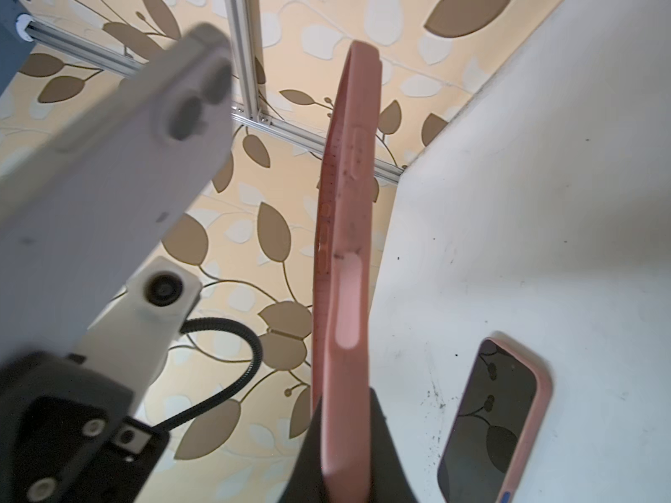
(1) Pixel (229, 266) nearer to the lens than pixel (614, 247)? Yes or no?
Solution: no
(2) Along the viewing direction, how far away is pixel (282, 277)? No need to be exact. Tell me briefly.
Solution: Around 721 mm.
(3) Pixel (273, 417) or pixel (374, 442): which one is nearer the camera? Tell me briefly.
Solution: Closer: pixel (374, 442)
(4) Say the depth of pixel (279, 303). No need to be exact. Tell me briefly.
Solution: About 709 mm from the camera.
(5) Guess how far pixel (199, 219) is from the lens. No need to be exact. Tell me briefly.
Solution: I'd estimate 706 mm.
